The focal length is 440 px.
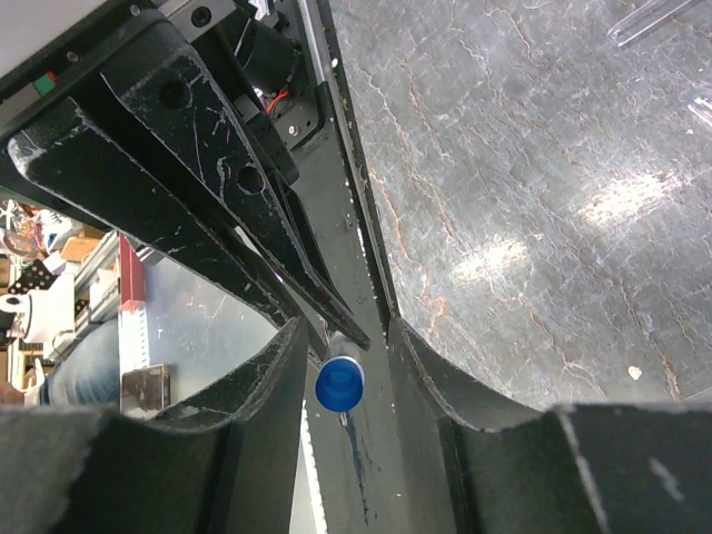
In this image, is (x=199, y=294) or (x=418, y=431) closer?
(x=418, y=431)

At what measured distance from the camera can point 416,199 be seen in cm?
35.8

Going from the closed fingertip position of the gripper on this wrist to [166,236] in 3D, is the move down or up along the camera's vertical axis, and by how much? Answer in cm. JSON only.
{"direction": "up", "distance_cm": 3.0}

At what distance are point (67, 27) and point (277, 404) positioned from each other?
103 millimetres

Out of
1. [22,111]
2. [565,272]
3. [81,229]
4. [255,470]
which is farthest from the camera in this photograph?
[81,229]

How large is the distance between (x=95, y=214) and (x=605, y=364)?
0.27 metres

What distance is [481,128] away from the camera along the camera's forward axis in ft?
1.06

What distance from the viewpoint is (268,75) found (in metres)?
0.45

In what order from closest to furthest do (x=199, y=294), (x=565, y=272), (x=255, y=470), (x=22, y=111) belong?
(x=255, y=470) → (x=22, y=111) → (x=565, y=272) → (x=199, y=294)

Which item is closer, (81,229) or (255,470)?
(255,470)

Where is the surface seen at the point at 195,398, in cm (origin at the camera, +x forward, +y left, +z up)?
(8.2, 3.0, -2.5)

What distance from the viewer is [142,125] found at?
117 millimetres

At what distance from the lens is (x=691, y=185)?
0.23 m

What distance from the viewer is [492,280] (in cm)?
30.6

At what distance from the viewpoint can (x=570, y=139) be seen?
0.28 metres

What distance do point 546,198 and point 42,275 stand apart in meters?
3.00

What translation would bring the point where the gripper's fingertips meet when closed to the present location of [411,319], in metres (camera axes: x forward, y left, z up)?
(0.201, -0.048, -0.021)

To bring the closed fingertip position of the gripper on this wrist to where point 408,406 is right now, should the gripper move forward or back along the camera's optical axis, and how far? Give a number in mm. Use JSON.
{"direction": "back", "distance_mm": 55}

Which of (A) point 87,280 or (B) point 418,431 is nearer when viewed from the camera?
(B) point 418,431

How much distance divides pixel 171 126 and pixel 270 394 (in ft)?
0.25

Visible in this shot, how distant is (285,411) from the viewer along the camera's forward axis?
3.69 inches

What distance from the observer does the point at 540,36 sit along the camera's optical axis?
29.9cm

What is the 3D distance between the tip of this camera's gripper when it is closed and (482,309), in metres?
0.19

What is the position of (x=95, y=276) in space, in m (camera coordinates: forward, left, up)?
(0.858, 0.515, -0.017)

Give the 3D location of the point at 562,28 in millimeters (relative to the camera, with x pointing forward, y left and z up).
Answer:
(289, -140, 161)

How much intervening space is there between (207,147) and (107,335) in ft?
2.61

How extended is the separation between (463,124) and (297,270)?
0.24 m
